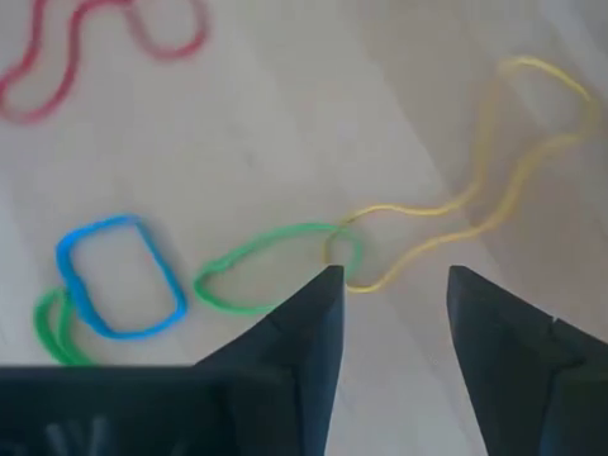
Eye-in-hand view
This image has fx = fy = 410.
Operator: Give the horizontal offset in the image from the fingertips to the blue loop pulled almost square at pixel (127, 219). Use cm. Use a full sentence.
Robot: The horizontal offset in the image from the tool tip to the blue loop pulled almost square at pixel (127, 219) is 11.8 cm to the left.
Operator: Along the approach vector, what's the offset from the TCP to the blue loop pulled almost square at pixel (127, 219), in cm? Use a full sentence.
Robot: The approach-axis offset between the TCP and the blue loop pulled almost square at pixel (127, 219) is 8.7 cm.
